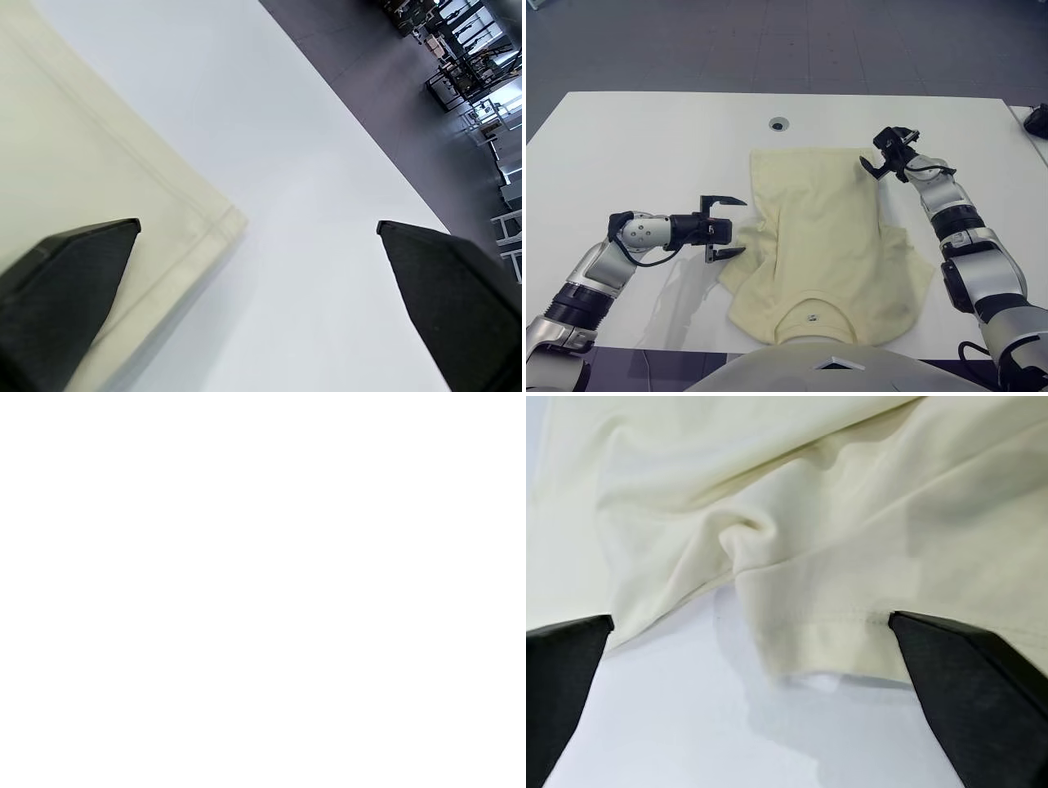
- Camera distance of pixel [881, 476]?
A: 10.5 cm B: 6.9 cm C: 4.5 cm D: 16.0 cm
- A
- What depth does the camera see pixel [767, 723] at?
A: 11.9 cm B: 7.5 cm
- A
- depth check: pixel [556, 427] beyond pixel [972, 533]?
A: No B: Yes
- B
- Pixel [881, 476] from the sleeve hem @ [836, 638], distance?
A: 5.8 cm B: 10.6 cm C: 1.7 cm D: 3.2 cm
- A
